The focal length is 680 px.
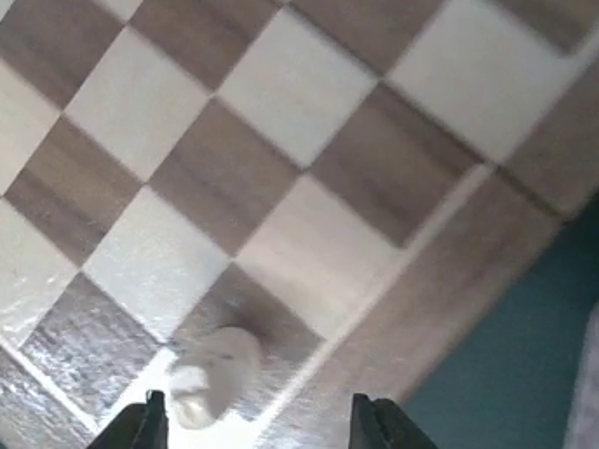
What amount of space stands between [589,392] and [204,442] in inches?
3.99

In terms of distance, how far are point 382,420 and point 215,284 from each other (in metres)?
0.098

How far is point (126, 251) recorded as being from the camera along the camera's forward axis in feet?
0.586

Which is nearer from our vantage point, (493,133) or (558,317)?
(493,133)

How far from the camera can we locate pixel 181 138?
0.572 ft

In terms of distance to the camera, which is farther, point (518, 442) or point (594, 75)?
point (518, 442)

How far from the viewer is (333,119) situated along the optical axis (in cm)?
16.9

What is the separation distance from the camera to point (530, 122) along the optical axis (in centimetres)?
16.3

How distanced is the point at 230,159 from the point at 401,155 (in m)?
0.042

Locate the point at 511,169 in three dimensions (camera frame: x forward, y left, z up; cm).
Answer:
(16.4, -4.9, 1.3)

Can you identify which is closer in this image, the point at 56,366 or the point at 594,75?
the point at 594,75

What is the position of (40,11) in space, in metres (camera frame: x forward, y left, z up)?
(0.177, 0.070, 0.058)

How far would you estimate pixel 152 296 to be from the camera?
17.8cm

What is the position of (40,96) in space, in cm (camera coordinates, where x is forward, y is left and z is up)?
(17.9, 7.0, 3.5)

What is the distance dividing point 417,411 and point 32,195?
123 millimetres

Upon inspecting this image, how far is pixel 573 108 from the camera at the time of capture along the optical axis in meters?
0.162

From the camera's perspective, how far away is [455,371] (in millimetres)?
194

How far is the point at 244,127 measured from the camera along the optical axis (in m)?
0.172

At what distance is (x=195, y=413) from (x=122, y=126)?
7.8 centimetres

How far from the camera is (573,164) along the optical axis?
0.533 ft

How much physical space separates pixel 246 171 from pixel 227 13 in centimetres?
4.1
